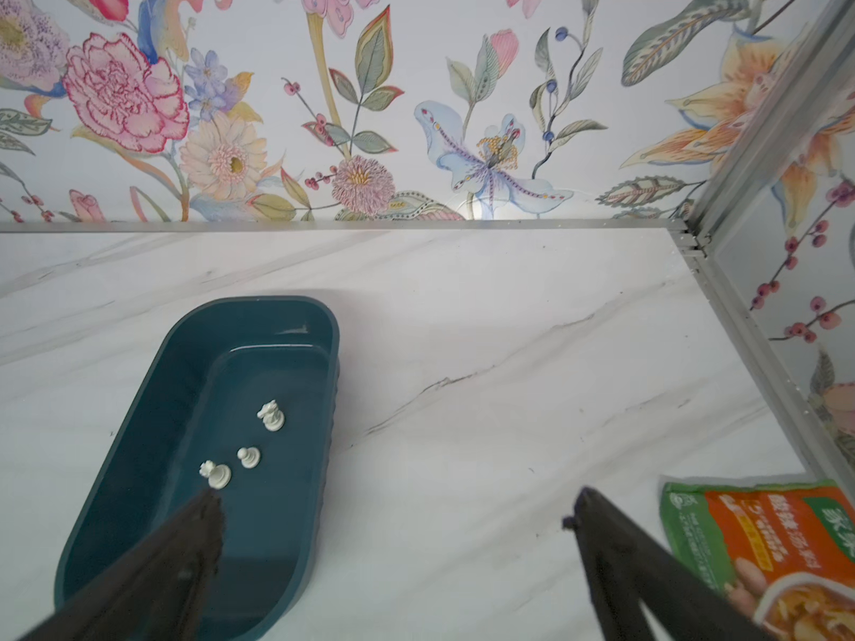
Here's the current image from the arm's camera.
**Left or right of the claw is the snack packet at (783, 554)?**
right

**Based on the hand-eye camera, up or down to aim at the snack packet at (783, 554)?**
down

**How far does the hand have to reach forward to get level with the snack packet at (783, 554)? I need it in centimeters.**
8.2 centimeters

